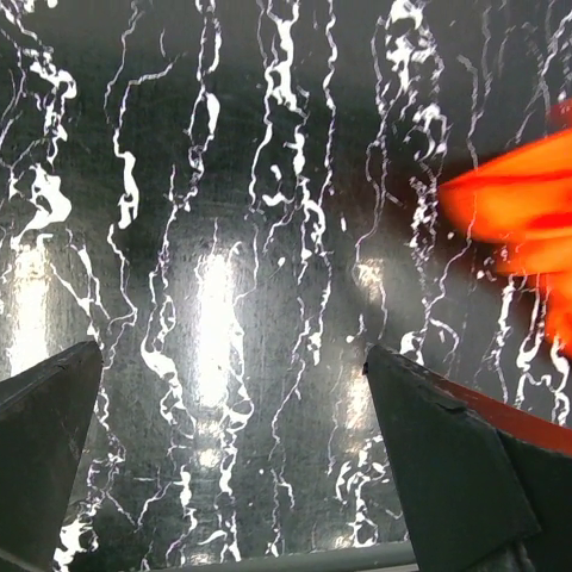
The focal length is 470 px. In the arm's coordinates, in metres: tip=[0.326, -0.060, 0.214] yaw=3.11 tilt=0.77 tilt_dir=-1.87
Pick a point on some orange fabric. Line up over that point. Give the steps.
Orange fabric: at (545, 201)
Going straight down, the gripper lands at: (167, 281)
Gap right in the picture ≈ 0.221 m
Gap up in the picture ≈ 0.060 m
Picture right, in the arm's axes = (cos(yaw), sin(yaw)) = (cos(3.11), sin(3.11)) = (-1.000, 0.032)
Picture up, in the arm's axes = (-sin(yaw), cos(yaw)) = (-0.032, -1.000)
Move = gap right * picture right + gap up * picture up = 0.221 * (-1.000, 0.032) + 0.060 * (-0.032, -1.000) = (-0.223, -0.053) m
New position = tip + move = (0.326, -0.060) + (-0.223, -0.053) = (0.103, -0.113) m
Distance to move = sqrt((-0.223)^2 + (-0.053)^2) = 0.229 m
Lined up before moving (within 0.02 m)? 0.229 >= 0.02, so no
